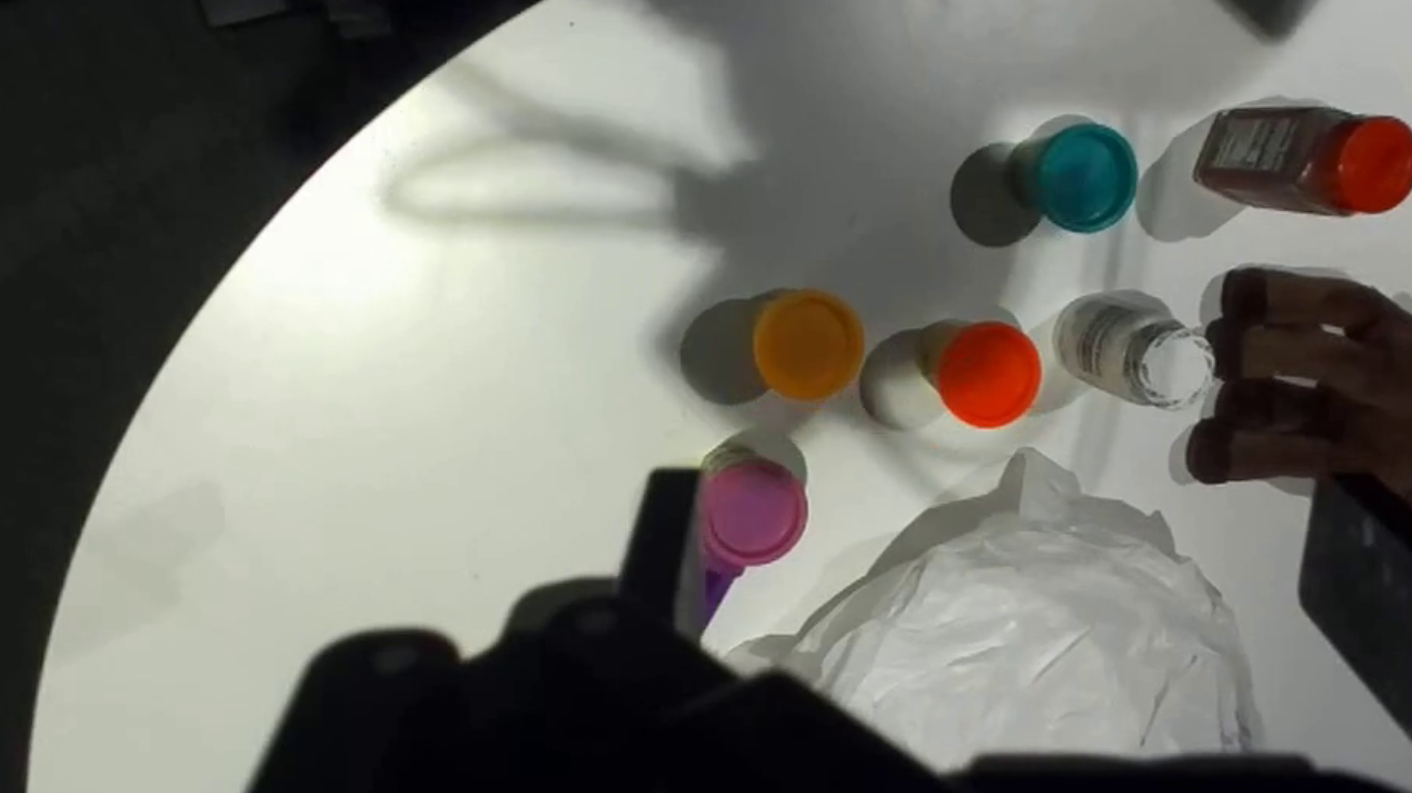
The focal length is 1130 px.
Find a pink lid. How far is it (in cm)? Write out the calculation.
Position in the image: (747, 505)
Edge pixels: (746, 461), (760, 564)
Size in the image = sqrt((760 - 746)**2 + (564 - 461)**2) = 104 px
Actual size ~ 4.9 cm
Depth = focal length * actual size / size in the image = 1130 * 4.9 / 104 = 53.2 cm
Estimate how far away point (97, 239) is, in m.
1.123
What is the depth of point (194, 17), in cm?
110.6
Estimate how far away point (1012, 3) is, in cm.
55.6
